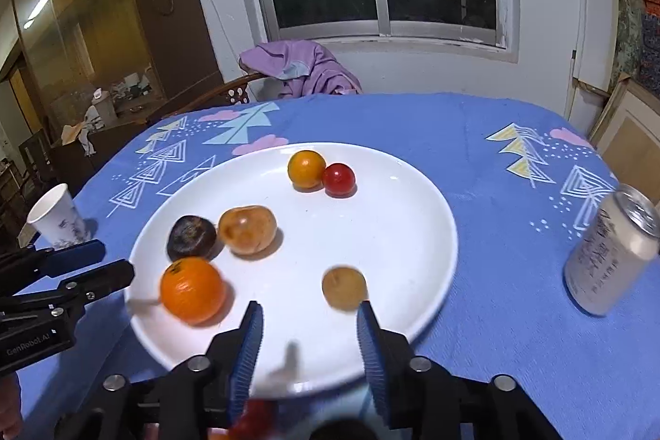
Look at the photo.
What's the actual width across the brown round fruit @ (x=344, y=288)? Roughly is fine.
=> 27 millimeters
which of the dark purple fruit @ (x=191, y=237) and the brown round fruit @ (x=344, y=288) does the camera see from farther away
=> The dark purple fruit
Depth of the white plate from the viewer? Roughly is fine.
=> 237 millimeters
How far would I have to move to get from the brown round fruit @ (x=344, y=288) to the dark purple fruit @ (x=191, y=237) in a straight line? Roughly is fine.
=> 132 millimeters
